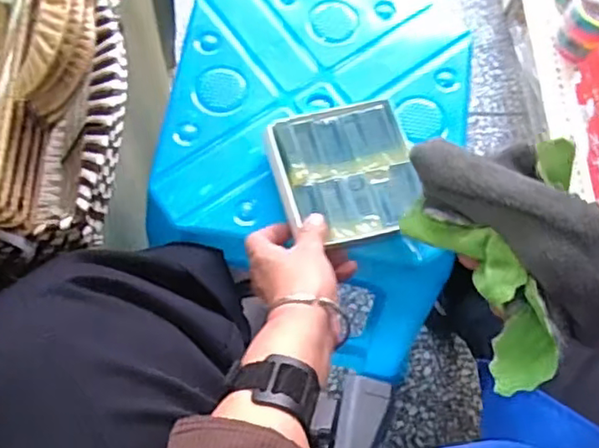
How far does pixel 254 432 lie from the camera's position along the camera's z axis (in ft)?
1.103

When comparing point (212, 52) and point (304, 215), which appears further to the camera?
point (212, 52)

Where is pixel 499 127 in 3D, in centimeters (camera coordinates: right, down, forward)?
(37.2, -18.0, 116.9)

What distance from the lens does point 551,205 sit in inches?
12.94

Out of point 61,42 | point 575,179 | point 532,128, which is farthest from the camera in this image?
point 532,128

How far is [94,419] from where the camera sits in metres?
0.335

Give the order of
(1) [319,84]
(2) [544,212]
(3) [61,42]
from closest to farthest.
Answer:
(2) [544,212] → (3) [61,42] → (1) [319,84]

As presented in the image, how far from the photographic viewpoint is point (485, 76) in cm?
120.0

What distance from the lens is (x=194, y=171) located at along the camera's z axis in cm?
57.3

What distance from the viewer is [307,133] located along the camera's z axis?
54.3 centimetres

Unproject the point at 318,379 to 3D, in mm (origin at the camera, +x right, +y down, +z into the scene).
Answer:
(12, 98, 395)

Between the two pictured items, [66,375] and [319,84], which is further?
[319,84]

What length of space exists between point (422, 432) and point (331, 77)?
0.598 meters

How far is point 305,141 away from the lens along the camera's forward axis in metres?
0.541

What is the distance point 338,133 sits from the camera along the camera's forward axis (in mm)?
548

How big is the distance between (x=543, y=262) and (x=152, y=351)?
0.747 ft

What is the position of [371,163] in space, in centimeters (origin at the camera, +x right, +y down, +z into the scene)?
(6.2, -5.3, 54.8)

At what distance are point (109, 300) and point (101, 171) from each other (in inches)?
5.25

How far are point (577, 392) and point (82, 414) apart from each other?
35.8 centimetres

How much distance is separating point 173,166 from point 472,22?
892 mm

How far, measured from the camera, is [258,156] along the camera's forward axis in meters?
0.581

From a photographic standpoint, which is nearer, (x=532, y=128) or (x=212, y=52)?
(x=212, y=52)

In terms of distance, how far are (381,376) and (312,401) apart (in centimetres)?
59.8
